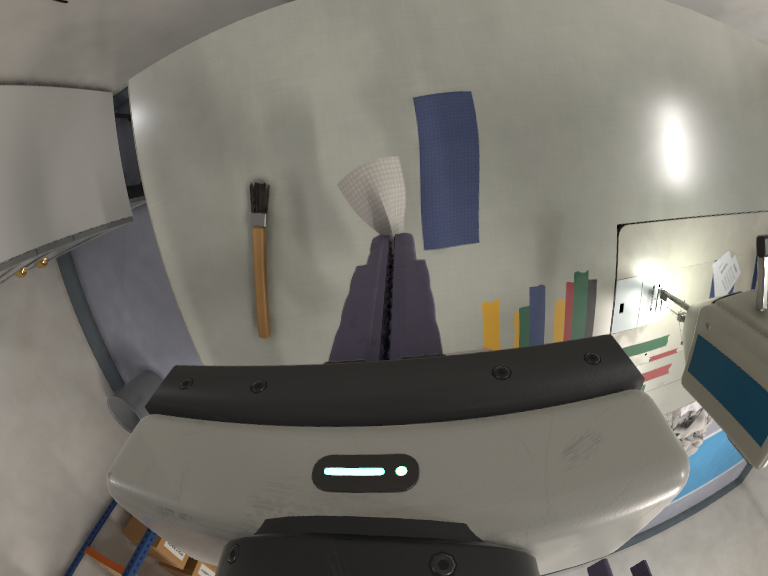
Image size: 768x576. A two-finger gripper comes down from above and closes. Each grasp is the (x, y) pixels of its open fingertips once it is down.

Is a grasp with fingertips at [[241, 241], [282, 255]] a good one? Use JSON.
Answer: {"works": true}

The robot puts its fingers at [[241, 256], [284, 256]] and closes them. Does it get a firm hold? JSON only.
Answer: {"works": true}

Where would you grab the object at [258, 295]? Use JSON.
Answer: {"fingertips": [[246, 263], [278, 265]]}

